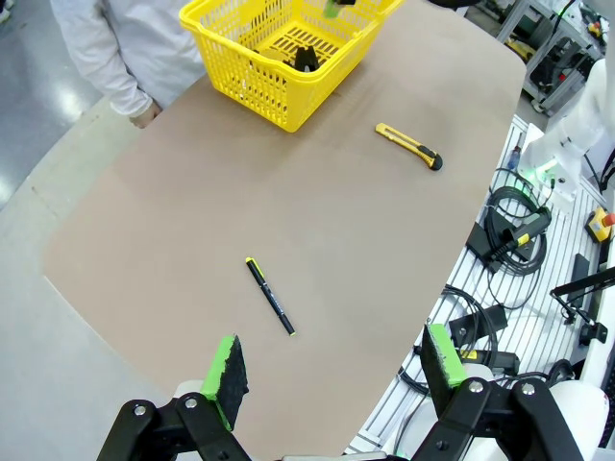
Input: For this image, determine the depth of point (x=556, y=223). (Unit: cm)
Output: That's 82.1 cm.
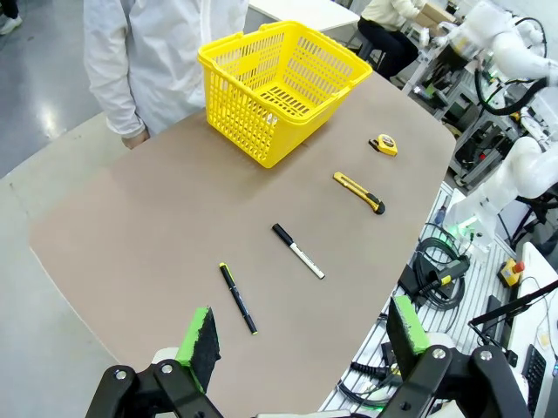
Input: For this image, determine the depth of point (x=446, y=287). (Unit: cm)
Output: That's 85.1 cm.
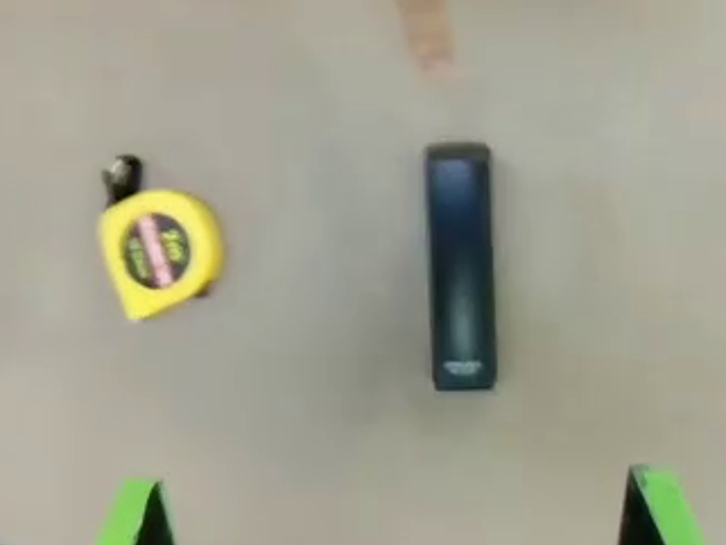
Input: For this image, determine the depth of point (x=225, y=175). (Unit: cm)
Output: That's 44.9 cm.
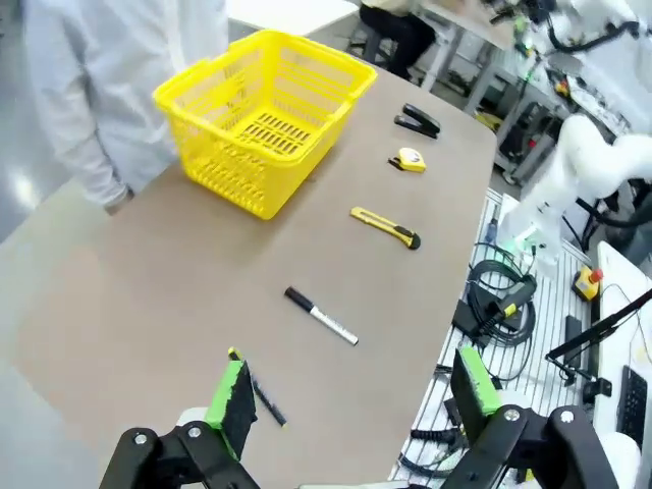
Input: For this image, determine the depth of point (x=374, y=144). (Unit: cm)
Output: That's 82.7 cm.
